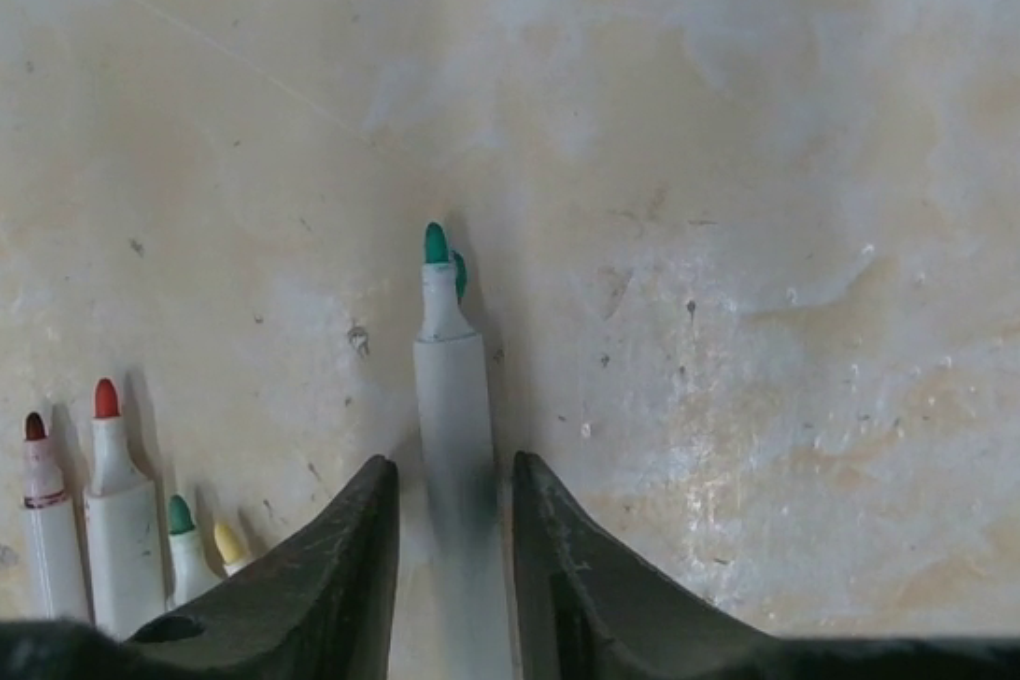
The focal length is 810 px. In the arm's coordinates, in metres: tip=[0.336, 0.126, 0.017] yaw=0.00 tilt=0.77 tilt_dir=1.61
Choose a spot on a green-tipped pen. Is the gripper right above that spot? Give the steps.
Green-tipped pen: pixel (447, 376)
Where the gripper would land: (457, 473)
Gap right in the image ≈ -0.001 m
Gap up in the image ≈ 0.019 m
Image right, in the arm's axes = (cos(yaw), sin(yaw)) = (cos(0.00), sin(0.00)) = (1.000, 0.000)
Image up, in the arm's axes = (-sin(yaw), cos(yaw)) = (0.000, 1.000)
Move = gap right × image right + gap up × image up = -0.001 × (1.000, 0.000) + 0.019 × (0.000, 1.000) = (-0.001, 0.019) m
New position = tip + move = (0.336, 0.126) + (-0.001, 0.019) = (0.335, 0.145) m
Distance to move = √((-0.001)² + 0.019²) = 0.019 m
Lined up (within 0.02 m)? 0.019 < 0.02, so yes
